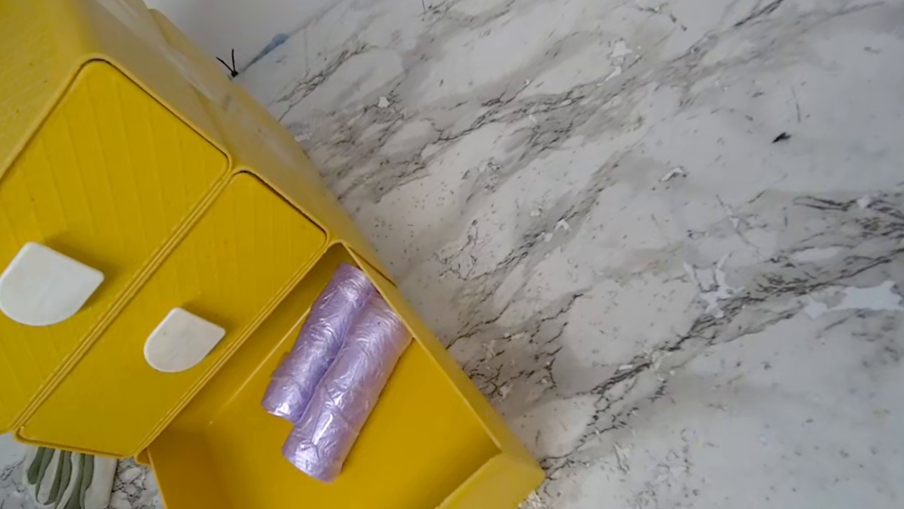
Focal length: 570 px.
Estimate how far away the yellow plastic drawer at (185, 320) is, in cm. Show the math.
True span ~ 18.2 cm
Edge pixels: (75, 450), (286, 202)
Apparent span = sqrt((286 - 75)**2 + (450 - 202)**2) = 326 px
Depth = focal length * true span / apparent span = 570 * 18.2 / 326 = 31.8 cm
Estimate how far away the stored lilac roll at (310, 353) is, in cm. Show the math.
True span ~ 9.9 cm
Edge pixels: (274, 415), (361, 270)
Apparent span = sqrt((361 - 274)**2 + (415 - 270)**2) = 169 px
Depth = focal length * true span / apparent span = 570 * 9.9 / 169 = 33.4 cm
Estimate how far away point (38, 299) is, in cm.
24.5
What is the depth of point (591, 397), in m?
0.29
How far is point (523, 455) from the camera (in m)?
0.27
